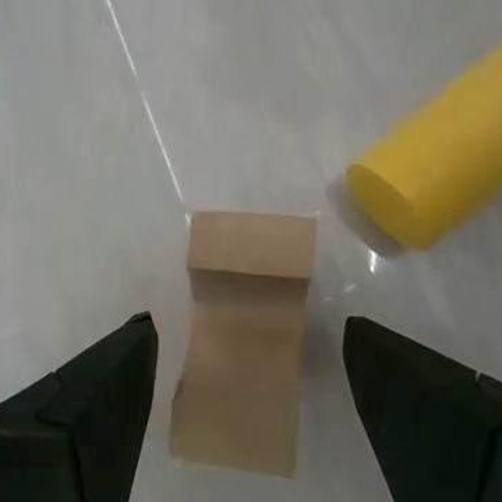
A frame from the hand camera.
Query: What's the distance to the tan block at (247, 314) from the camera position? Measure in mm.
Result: 114
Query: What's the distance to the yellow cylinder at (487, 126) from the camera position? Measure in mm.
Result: 102
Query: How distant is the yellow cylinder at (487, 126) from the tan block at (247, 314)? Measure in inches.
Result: 2.8
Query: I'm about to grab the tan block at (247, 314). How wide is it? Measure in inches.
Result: 1.1
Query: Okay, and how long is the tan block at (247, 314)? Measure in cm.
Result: 6.1
